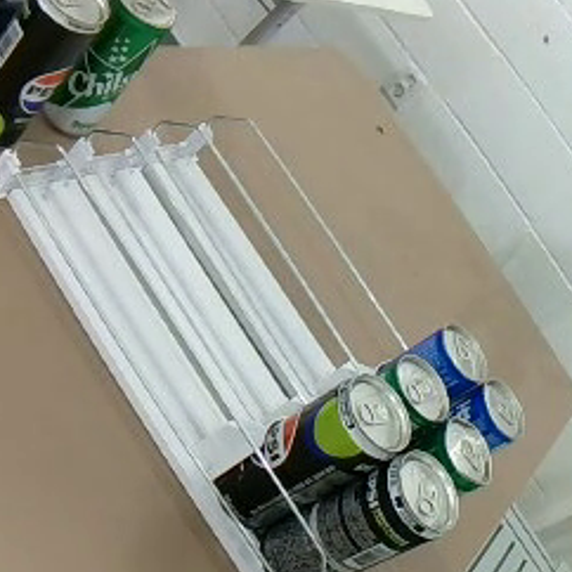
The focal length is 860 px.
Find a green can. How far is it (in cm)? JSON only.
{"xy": [140, 20], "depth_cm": 56.8}
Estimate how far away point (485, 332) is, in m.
1.017
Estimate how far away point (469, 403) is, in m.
0.644
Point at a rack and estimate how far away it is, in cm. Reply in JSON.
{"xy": [213, 355], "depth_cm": 64.6}
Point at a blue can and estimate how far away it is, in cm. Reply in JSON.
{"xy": [492, 405], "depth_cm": 63.7}
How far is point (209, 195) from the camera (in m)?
0.738
